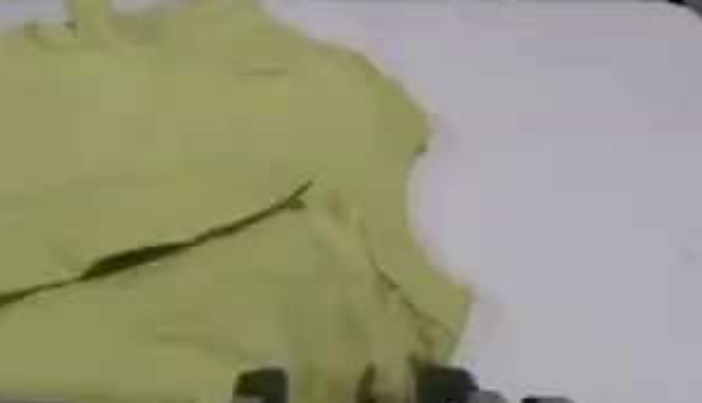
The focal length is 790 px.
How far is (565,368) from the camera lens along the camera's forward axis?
235mm

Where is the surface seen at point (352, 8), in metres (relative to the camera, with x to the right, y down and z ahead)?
(0.001, -0.131, 0.540)

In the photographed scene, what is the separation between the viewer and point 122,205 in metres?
0.30

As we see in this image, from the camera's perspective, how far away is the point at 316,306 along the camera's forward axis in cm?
25.4

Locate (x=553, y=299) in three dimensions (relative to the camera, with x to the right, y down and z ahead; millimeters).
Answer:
(68, 33, 264)

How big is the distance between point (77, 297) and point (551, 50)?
0.32 m

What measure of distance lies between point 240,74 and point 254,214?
6.08 inches

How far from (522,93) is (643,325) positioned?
18.9cm

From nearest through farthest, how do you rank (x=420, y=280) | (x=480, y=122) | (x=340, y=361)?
(x=340, y=361) → (x=420, y=280) → (x=480, y=122)

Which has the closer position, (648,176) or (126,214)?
(126,214)

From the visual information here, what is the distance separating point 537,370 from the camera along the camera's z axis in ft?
0.77

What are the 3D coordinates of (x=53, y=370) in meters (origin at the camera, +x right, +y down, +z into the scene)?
(-0.088, 0.050, 0.228)

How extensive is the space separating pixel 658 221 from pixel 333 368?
153mm

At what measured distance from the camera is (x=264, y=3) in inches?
21.68

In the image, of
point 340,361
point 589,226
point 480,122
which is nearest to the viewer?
point 340,361

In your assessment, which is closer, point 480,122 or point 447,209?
point 447,209

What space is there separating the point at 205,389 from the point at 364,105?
0.672ft

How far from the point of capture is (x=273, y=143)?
35.9 cm

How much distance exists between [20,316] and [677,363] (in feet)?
0.68

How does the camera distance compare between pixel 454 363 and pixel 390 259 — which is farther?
pixel 390 259

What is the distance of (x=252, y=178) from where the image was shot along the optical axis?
12.72 inches

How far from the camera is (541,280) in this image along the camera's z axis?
0.898 ft

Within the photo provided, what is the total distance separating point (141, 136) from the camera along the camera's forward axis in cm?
36.7
